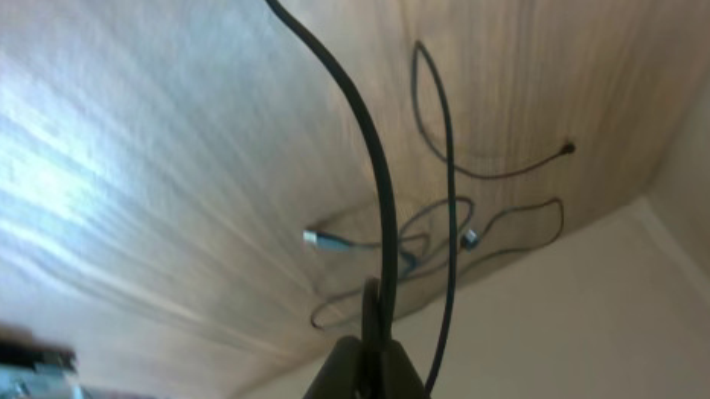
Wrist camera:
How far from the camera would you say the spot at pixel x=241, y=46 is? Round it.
Depth: 11 inches.

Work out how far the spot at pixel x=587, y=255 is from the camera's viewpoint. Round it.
I'd estimate 31 inches.

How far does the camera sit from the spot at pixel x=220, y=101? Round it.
I'd estimate 12 inches.

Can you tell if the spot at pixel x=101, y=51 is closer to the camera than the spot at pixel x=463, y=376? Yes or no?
Yes

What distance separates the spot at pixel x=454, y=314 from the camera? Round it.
I'd say 32 inches.

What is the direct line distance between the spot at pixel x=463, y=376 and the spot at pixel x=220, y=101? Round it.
Just about 24 inches.

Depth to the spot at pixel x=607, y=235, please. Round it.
Around 31 inches.

